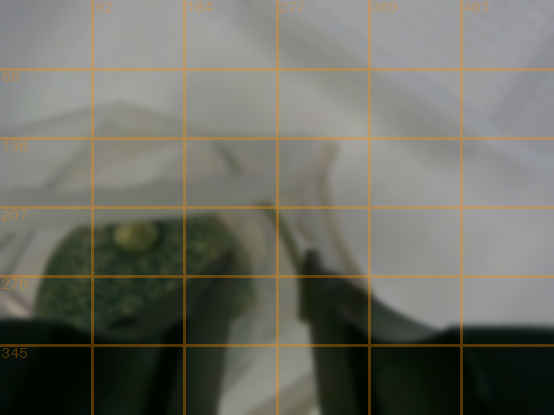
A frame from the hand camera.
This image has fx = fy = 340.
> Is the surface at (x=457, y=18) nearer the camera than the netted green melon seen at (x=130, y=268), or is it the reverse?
the netted green melon seen at (x=130, y=268)
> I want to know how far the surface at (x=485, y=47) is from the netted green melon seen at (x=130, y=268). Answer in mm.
approximately 336 mm
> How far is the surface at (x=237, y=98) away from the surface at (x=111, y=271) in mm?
approximately 207 mm
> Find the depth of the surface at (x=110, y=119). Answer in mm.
approximately 304 mm
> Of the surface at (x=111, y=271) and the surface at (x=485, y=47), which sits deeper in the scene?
the surface at (x=485, y=47)
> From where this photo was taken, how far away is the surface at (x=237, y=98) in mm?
approximately 308 mm
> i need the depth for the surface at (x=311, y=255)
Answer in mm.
approximately 134 mm
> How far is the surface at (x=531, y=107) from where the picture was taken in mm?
approximately 290 mm
